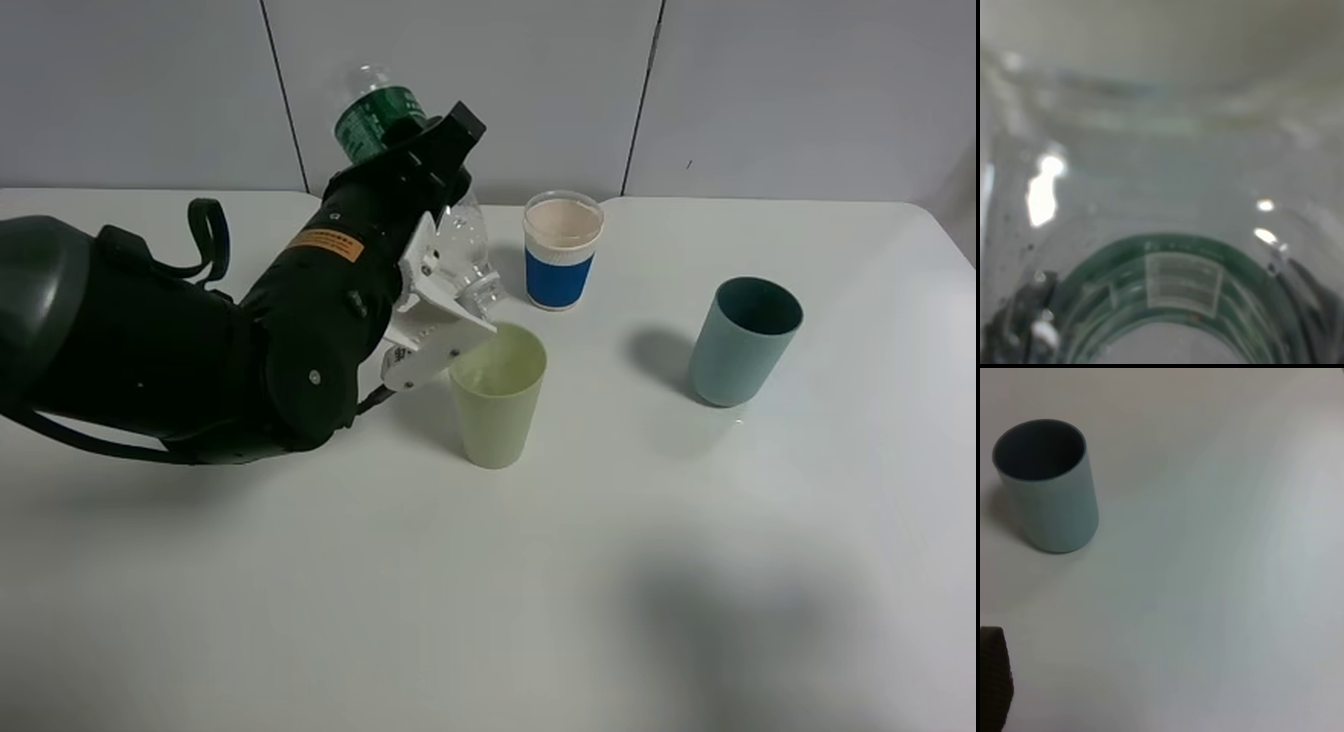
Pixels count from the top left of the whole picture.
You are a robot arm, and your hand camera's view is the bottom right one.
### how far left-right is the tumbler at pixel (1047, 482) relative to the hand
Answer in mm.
Left: 99 mm.

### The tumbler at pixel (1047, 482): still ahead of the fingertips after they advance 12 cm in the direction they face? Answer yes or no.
Yes.

